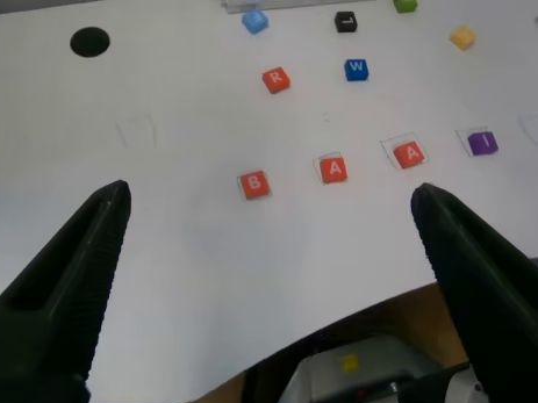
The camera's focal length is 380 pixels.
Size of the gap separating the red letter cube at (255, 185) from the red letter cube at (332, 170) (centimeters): 7.5
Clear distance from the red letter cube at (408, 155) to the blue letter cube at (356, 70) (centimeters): 12.0
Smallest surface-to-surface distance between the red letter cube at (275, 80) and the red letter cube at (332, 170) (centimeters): 12.4
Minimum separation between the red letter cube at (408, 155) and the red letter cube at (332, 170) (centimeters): 8.2
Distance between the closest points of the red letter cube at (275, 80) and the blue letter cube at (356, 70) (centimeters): 9.2
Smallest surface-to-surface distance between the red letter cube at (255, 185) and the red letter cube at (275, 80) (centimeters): 13.1
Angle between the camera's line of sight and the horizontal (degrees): 67
